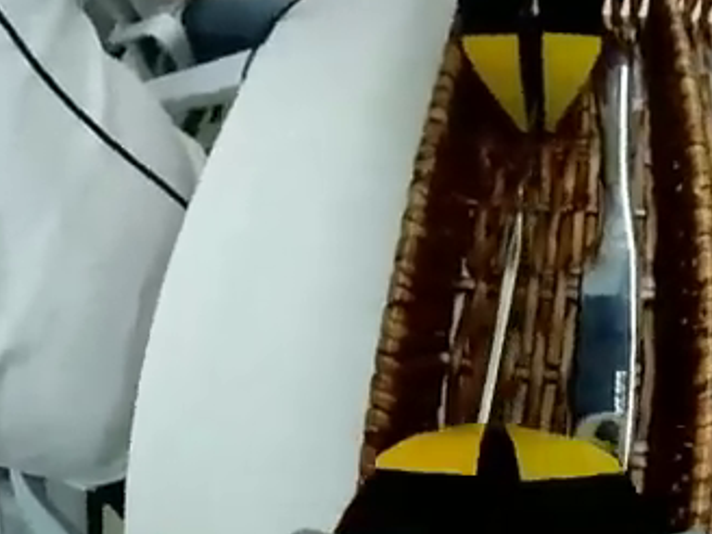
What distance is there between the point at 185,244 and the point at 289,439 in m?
0.122

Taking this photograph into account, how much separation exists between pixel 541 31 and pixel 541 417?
13.4 cm

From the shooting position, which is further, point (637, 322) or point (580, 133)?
point (580, 133)

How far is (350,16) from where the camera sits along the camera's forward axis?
10.50 inches

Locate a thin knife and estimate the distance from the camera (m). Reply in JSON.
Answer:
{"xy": [504, 315], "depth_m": 0.153}

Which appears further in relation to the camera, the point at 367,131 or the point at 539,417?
the point at 367,131

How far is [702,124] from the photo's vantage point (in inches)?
4.13

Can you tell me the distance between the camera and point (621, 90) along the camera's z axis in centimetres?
16.2

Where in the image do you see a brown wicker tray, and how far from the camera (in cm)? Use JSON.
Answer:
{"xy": [420, 181], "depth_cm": 13.6}

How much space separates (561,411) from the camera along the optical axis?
5.33 inches

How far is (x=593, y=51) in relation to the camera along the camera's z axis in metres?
0.131

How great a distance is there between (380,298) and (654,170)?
0.392 feet

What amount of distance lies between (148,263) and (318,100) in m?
0.199

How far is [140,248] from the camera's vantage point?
13.45 inches

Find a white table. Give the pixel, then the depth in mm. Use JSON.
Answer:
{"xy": [257, 289], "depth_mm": 213}

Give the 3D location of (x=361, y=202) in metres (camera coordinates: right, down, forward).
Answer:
(0.002, -0.029, 0.207)

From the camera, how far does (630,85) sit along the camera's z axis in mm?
161

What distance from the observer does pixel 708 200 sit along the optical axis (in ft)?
0.320

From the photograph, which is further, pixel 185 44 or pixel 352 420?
pixel 185 44

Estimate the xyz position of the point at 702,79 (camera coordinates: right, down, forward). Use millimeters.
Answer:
(147, -83, 147)
